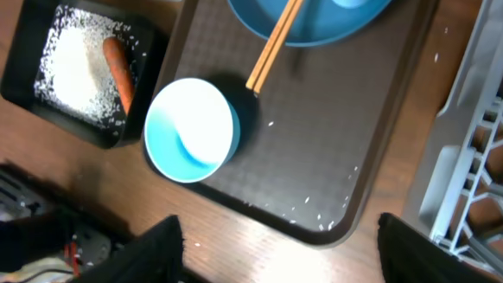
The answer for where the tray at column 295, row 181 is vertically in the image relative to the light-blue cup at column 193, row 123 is down.
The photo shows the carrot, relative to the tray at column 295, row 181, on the left.
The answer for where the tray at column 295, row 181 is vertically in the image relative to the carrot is down.
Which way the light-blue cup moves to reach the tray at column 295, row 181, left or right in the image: right.
